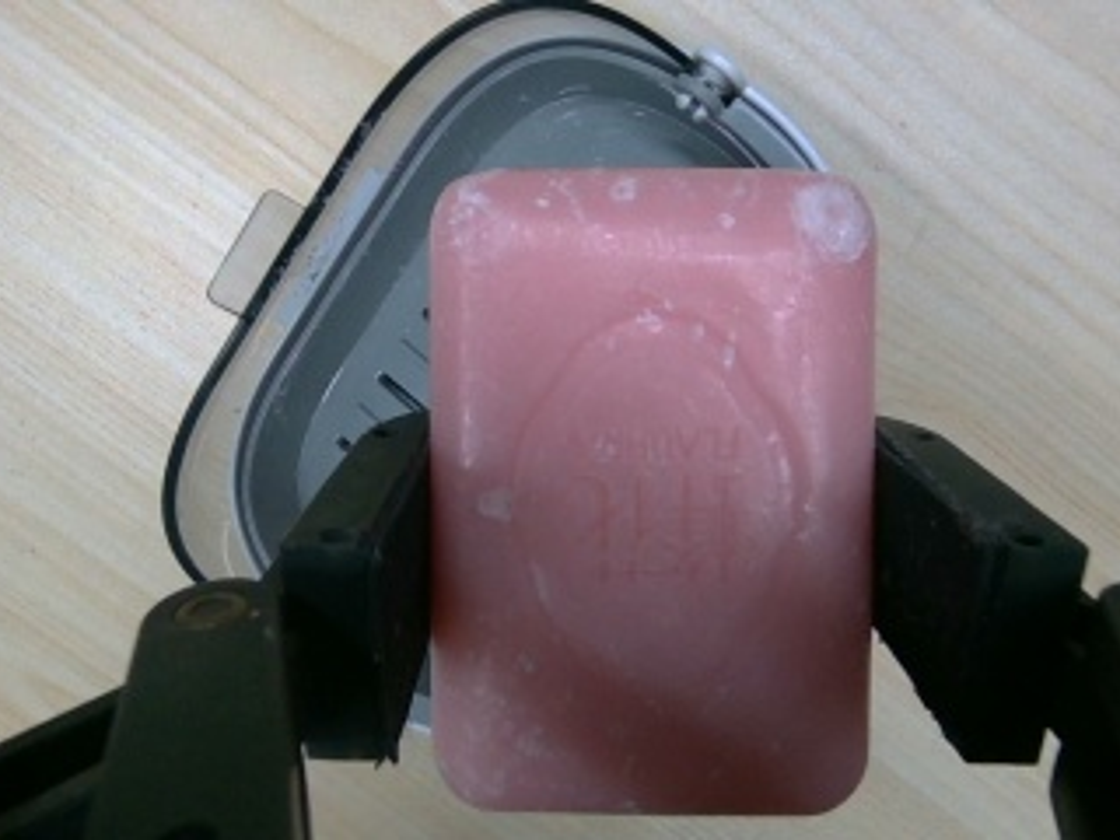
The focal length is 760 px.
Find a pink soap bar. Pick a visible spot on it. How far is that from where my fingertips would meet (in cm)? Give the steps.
Where the fingertips would meet: pixel (639, 463), depth ~ 11.2 cm
Pink soap bar: pixel (656, 292), depth ~ 7.7 cm
Ahead = object depth - fingertip depth = 7.7 - 11.2 = -3.5 cm
Right of the fingertips ~ -0.1 cm
Down from the fingertips ~ -1.9 cm
Total distance = sqrt(ahead**2 + right**2 + down**2) = sqrt((-3.5)**2 + (-0.1)**2 + (-1.9)**2) = 4.0 cm
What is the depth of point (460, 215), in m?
0.078
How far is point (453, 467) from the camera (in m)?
0.081
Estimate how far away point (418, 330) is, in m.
0.156
